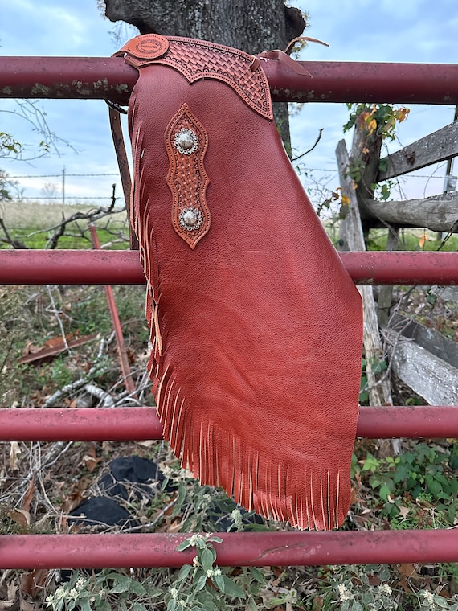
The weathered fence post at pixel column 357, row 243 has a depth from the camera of 65 inches.
